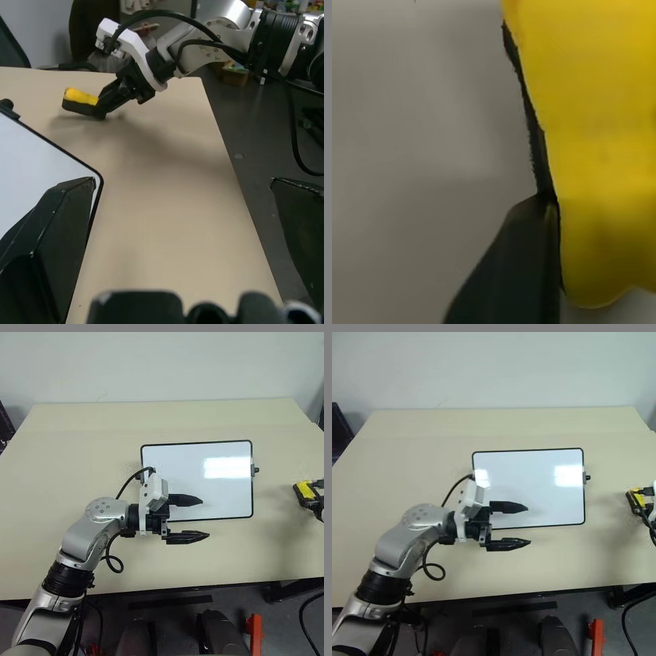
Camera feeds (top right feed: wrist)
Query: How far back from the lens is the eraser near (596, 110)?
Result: Roughly 0.091 m.
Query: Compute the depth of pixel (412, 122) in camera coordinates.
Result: 0.133 m or so.
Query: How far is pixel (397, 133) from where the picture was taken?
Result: The camera is 0.132 m from pixel (397, 133).
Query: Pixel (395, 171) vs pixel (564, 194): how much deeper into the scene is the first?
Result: It's 0.039 m deeper.
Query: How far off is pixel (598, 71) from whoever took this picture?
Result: About 0.092 m.
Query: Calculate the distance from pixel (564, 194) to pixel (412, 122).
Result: Somewhere around 0.057 m.
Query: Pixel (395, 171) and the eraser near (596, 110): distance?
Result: 0.058 m or so.
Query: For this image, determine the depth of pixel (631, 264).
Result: The camera is 0.089 m from pixel (631, 264).
